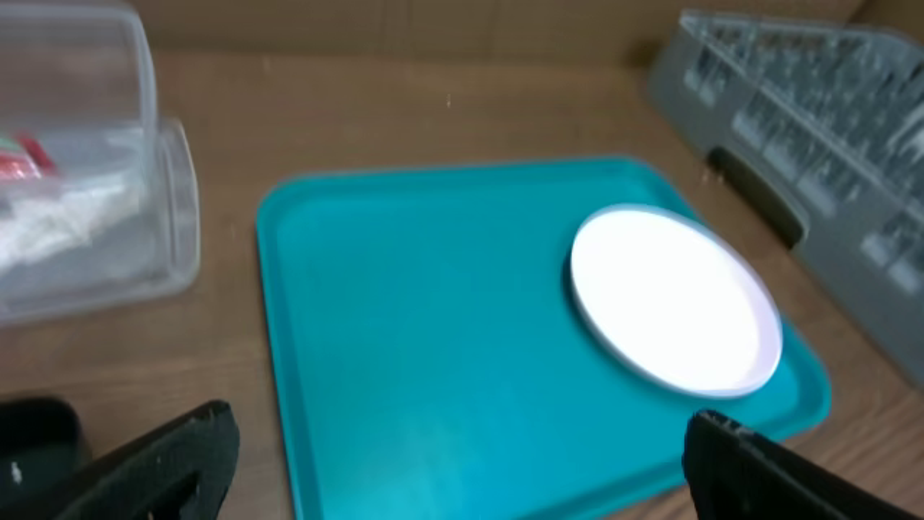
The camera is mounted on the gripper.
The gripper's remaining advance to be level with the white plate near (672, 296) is 28.6 cm.
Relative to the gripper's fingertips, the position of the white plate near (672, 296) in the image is higher.
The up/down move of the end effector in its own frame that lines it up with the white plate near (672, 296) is 13.7 cm down.
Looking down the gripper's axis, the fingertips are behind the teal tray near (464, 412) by 16.3 cm.
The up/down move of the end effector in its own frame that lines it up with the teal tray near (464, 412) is 15.3 cm down.
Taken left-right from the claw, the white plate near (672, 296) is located 18.2 cm to the right.
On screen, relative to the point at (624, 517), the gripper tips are higher.
